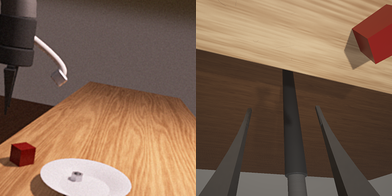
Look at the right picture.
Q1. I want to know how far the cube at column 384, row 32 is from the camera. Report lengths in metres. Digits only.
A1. 0.112

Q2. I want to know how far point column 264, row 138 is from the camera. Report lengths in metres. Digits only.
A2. 2.182

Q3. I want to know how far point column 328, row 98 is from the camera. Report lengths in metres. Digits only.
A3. 1.569

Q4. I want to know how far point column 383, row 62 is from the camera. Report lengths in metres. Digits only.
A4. 0.171

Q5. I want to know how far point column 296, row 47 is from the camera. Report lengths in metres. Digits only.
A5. 0.144

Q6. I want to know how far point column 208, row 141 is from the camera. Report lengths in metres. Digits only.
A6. 2.127

